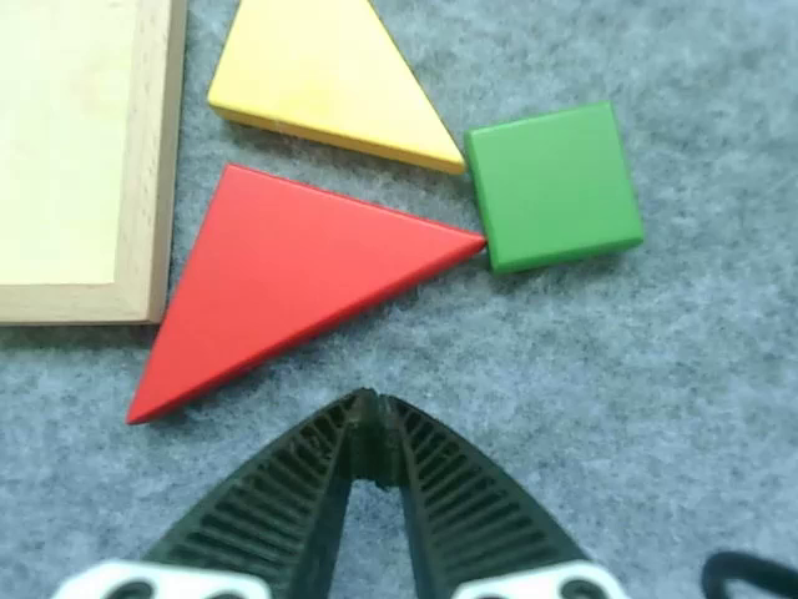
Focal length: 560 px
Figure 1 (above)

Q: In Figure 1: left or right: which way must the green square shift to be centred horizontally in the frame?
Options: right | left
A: left
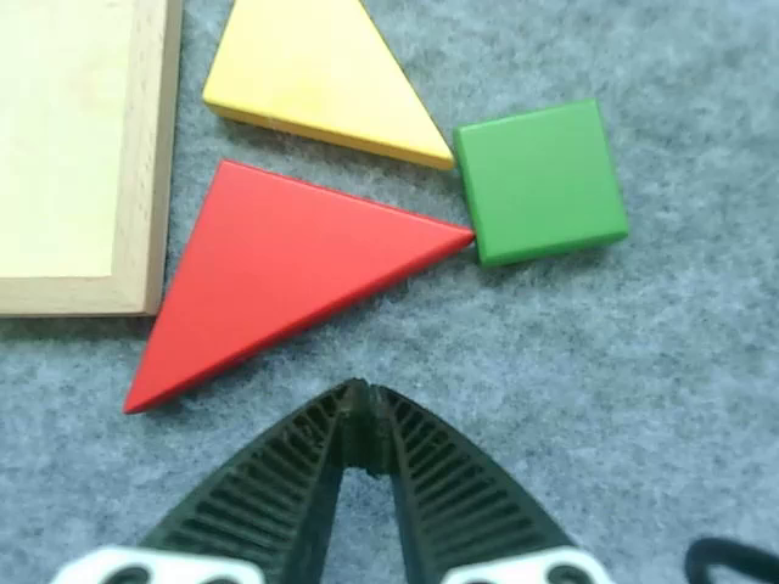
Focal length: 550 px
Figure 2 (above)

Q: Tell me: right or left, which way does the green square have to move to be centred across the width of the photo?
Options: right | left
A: left
